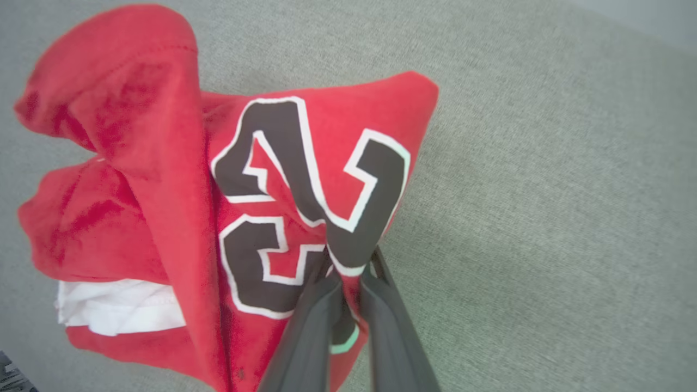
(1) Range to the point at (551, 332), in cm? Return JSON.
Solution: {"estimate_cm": 14.6}
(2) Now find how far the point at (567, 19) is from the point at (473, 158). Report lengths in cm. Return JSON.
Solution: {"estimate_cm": 15.8}
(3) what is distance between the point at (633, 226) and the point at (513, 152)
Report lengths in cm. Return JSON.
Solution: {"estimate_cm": 8.4}
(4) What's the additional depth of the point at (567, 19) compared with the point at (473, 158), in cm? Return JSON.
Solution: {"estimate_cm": 3.7}
